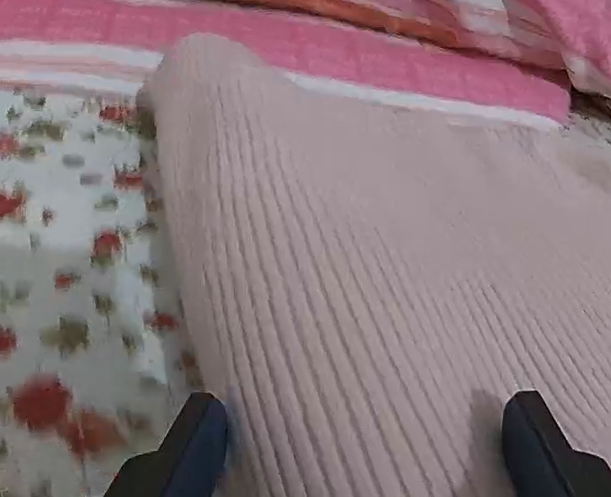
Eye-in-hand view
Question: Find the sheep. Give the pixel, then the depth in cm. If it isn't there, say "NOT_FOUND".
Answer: NOT_FOUND

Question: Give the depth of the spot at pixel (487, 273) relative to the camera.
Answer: 16.4 cm

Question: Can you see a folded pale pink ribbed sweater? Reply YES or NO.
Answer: YES

